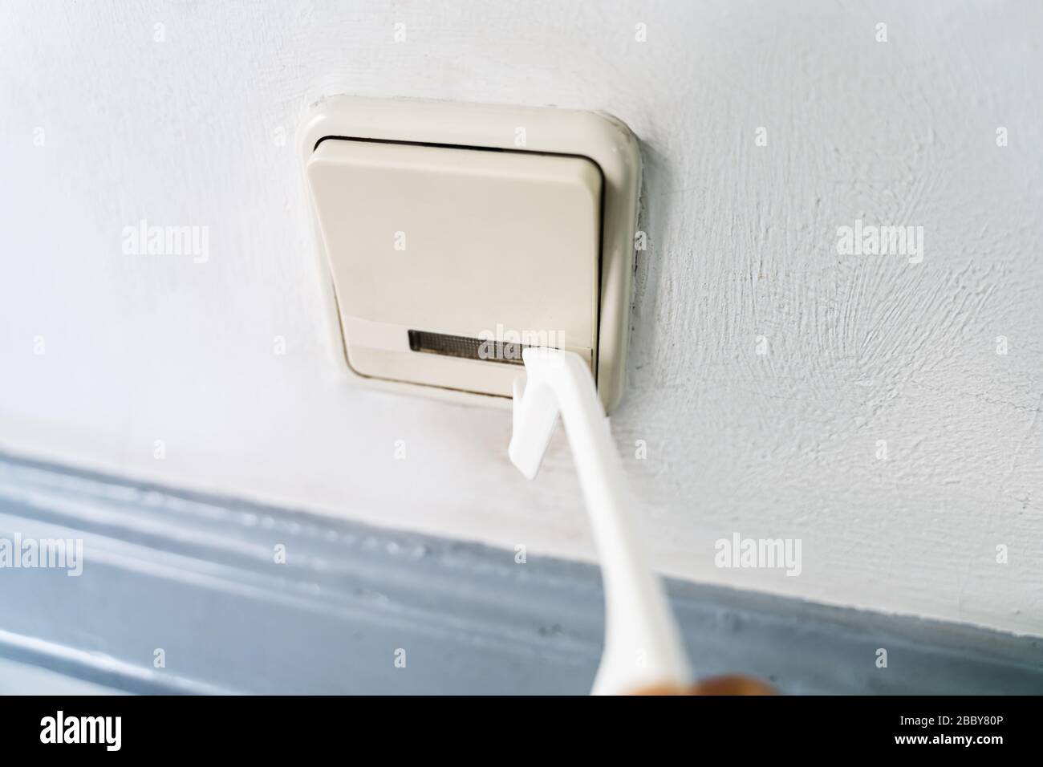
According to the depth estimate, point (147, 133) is 30.7 centimetres from the camera.
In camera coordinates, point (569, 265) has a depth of 27.0 centimetres.
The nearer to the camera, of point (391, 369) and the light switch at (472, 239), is the light switch at (472, 239).
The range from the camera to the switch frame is 26.3 centimetres.
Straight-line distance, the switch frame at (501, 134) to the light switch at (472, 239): 2.8 centimetres.
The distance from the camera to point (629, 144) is 26.2 centimetres.
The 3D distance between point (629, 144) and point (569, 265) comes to 3.3 centimetres.
